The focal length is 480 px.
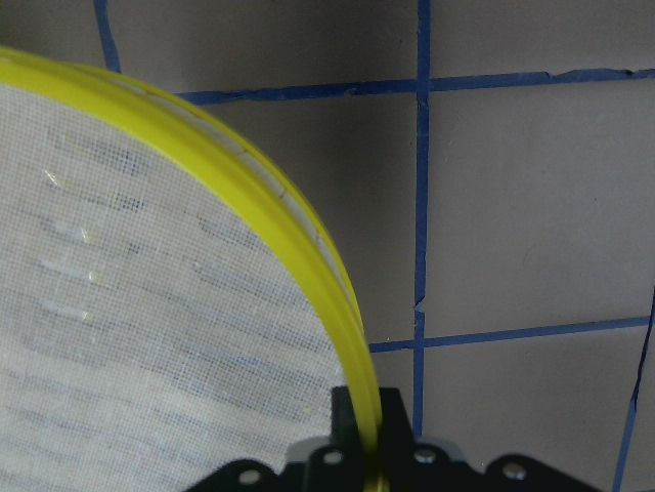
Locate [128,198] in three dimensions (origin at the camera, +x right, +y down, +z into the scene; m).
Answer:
(-0.062, -0.015, 0.146)

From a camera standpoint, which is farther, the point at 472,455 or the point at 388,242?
the point at 472,455

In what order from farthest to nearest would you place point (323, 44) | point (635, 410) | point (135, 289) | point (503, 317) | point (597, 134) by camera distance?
point (635, 410) > point (503, 317) > point (597, 134) > point (323, 44) > point (135, 289)

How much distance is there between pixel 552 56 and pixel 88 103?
375 millimetres

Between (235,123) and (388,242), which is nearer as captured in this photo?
(235,123)

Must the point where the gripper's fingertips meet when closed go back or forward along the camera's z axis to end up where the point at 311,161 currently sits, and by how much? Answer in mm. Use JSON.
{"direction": "forward", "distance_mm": 232}

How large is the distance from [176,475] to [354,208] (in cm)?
27.3

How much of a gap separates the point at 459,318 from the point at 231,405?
32.9cm

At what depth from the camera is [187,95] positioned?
367mm

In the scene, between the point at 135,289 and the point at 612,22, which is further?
the point at 612,22

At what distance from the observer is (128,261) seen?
0.504 ft

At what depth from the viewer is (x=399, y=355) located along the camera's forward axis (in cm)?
46.3

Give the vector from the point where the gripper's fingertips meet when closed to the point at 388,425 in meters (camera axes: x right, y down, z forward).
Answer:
(0.004, -0.008, -0.029)

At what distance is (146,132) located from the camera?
113 millimetres

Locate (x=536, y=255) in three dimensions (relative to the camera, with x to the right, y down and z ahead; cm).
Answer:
(19.1, 0.9, 43.9)

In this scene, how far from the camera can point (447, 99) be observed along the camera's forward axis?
0.385 m

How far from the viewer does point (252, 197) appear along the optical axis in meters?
0.118

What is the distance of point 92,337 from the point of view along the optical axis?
0.163 meters

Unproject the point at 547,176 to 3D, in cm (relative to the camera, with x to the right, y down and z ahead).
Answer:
(18.9, -6.0, 41.4)

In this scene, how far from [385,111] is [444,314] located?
197 millimetres

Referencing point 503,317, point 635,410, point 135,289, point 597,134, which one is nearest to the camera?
point 135,289

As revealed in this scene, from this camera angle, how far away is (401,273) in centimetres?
43.4

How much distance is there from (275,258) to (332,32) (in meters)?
0.270

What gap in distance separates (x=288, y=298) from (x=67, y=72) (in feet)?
0.283

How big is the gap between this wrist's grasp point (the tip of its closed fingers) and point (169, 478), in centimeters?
7.8

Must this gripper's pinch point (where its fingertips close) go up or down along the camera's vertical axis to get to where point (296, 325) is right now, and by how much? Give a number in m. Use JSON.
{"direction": "up", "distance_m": 0.032}

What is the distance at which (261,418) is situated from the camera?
167mm
